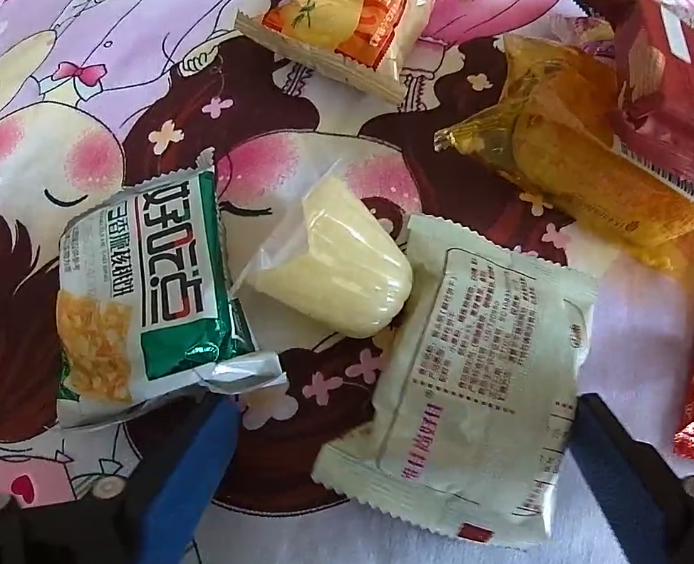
For this photo, is the dark red pack at (672, 95) or the cartoon-print cloth at (45, 87) closer to the camera? The closer one is the dark red pack.
Tell me how far into the scene the cream packet at (473, 394) sits, measured from the camera. It's roughly 0.101m from the lens.
which of the orange pack at (366, 2) and the surface at (132, 298) does the camera see from farther away The orange pack at (366, 2) is further.
Which is closest to the camera between the surface at (236, 241) and the surface at (97, 544)? Closer: the surface at (97, 544)
Is the green-and-white pack at (145, 287) less than 0.2m from the camera? True or false? True.
How distant is the surface at (236, 241) from the gold bag at (587, 173)? Around 0.113m.
Which of these two is further from the camera: the gold bag at (587, 173), the surface at (401, 168)? The surface at (401, 168) is the farther one.
Is the surface at (63, 193) nearer to the point the photo was taken from than the surface at (628, 184)? True or false? False.
